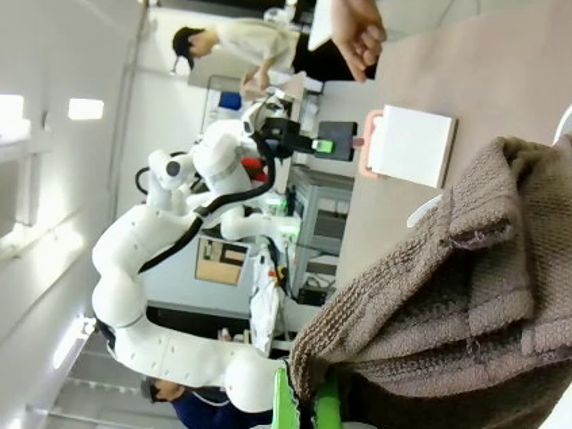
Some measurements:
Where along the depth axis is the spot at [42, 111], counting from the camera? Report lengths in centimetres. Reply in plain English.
The spot at [42, 111] appears at a camera distance of 337.6 cm.
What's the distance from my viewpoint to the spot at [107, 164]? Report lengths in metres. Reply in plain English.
The range from the camera to the spot at [107, 164] is 5.488 m.
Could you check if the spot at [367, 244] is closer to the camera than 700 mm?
no
